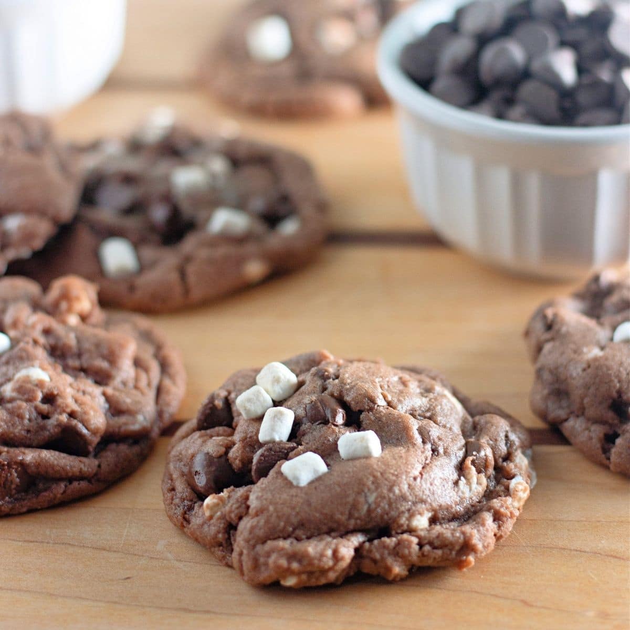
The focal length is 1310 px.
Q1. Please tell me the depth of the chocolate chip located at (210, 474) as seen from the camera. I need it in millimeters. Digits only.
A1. 260

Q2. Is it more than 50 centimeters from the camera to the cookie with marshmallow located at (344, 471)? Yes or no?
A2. No

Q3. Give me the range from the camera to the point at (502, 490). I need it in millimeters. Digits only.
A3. 261

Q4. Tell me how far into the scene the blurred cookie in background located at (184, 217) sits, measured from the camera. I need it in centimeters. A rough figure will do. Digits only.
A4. 34

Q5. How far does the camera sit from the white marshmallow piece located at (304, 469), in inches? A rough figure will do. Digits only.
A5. 10

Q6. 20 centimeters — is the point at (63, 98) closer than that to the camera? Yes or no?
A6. No

